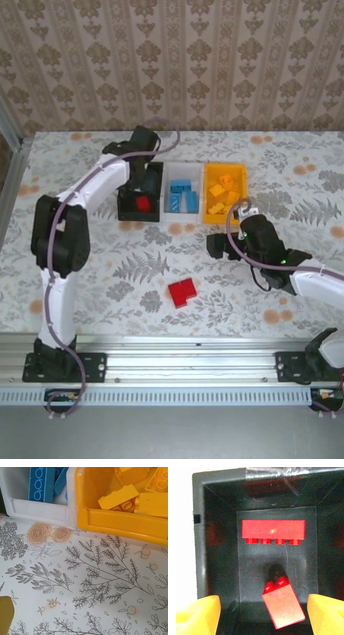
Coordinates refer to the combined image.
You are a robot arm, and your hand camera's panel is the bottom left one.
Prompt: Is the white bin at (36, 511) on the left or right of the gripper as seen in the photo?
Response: left

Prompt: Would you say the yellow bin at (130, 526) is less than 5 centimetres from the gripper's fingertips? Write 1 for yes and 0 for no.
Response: 0

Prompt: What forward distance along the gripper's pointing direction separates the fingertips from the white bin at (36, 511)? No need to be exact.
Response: 15 centimetres

